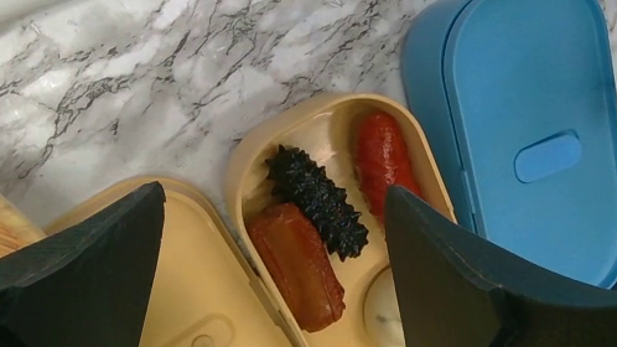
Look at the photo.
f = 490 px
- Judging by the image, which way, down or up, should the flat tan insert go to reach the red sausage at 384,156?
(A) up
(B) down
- A
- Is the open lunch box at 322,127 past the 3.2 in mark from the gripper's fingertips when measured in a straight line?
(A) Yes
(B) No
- A
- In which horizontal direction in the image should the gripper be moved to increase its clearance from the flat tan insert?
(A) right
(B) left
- A
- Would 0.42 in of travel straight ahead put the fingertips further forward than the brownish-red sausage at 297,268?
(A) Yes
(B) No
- B
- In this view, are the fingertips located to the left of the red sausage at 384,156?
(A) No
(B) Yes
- B
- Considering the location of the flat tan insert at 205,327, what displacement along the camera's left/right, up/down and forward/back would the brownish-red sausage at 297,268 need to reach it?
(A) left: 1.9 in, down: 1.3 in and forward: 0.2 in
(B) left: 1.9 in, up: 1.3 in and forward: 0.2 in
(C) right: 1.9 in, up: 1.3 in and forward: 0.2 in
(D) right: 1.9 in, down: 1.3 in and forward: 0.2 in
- A
